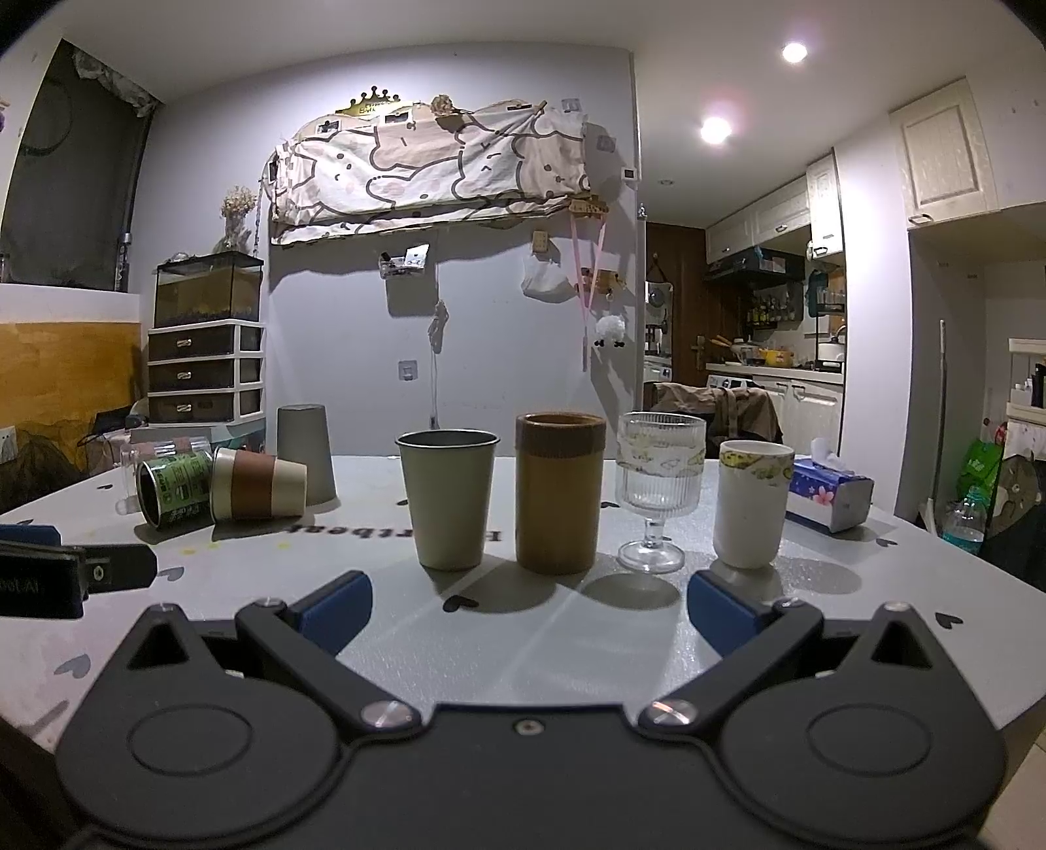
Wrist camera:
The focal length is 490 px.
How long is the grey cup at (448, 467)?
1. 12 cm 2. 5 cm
1
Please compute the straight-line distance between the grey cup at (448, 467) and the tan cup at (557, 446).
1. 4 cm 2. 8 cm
2
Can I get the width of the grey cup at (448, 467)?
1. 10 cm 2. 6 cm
2
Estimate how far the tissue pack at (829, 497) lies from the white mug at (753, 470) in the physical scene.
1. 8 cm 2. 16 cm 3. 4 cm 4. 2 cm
2
